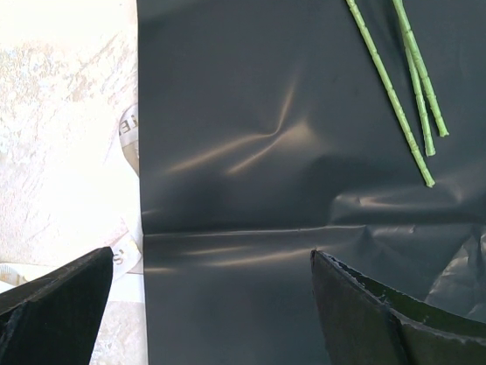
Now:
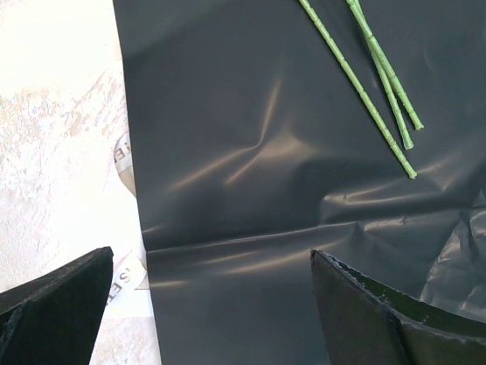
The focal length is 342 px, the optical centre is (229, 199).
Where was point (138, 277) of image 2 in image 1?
[132, 260]
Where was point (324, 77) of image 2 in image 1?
[352, 69]
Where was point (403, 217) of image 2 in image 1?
[414, 226]
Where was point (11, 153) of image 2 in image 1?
[6, 112]
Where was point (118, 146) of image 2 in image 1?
[124, 118]
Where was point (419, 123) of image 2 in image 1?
[444, 130]
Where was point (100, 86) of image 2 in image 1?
[111, 49]
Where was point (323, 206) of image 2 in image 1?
[334, 205]
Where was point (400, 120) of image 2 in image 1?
[426, 124]
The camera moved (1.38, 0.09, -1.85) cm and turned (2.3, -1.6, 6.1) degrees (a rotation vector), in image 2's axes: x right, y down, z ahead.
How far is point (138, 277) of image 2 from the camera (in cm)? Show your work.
In image 1: (132, 260)
Lens distortion: small
Corrected for the turn = (132, 260) rotated by (-2.3, 1.6, -6.1) degrees = (149, 283)
Disparity in x = 149 − 138 = 11 px
Pixels from centre = 149 − 229 = -80 px
Depth = (focal length × move right − pixels from centre × move ahead) / disparity = (342 × 1.38 − (-80) × (-1.85)) / 11 = (471.96 − 148) / 11 = 323.96 / 11 = 29.5 cm
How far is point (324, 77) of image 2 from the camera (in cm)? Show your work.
In image 1: (352, 69)
Lens distortion: small
Corrected for the turn = (352, 69) rotated by (-2.3, 1.6, -6.1) degrees = (347, 71)
Disparity in x = 347 − 324 = 23 px
Pixels from centre = 347 − 229 = 118 px
Depth = (focal length × move right − pixels from centre × move ahead) / disparity = (342 × 1.38 − 118 × (-1.85)) / 23 = (471.96 − (-218.3)) / 23 = 690.26 / 23 = 30.0 cm
